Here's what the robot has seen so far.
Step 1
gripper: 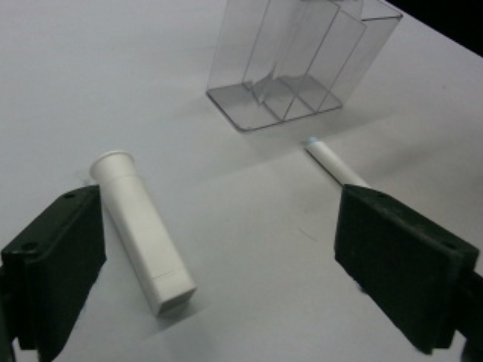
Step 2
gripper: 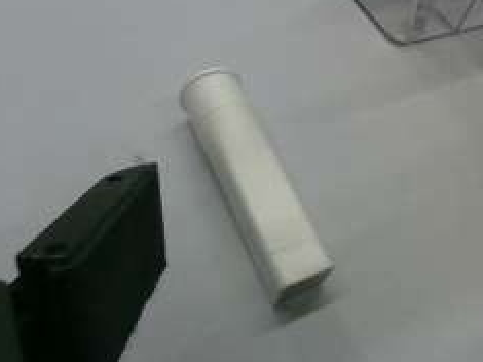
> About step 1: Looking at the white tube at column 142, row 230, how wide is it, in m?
0.022 m.
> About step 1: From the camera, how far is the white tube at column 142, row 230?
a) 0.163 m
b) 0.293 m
a)
